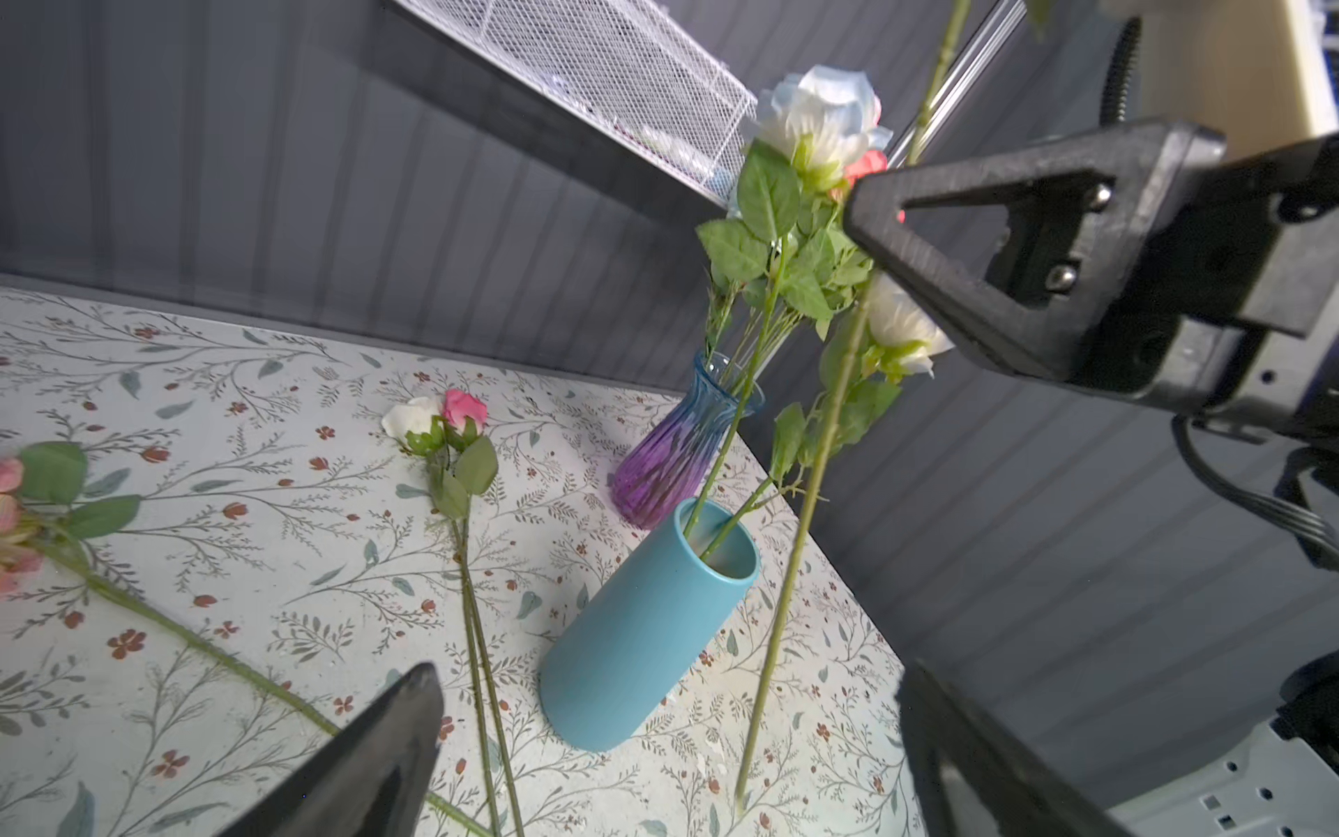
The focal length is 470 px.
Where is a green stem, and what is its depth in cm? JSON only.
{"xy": [118, 597], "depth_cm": 30.2}
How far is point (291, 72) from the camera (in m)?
0.431
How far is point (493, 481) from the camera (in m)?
0.541
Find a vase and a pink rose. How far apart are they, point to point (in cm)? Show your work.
Vase: at (667, 600), depth ≈ 31.5 cm
Pink rose: at (462, 408), depth ≈ 53.6 cm
Offset across the image ≈ 26.6 cm
Depth offset = 53.6 − 31.5 = 22.1 cm
Distance = √(offset across the image² + depth offset²) = √(26.6² + 22.1²) = 34.6 cm
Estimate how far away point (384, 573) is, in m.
0.406
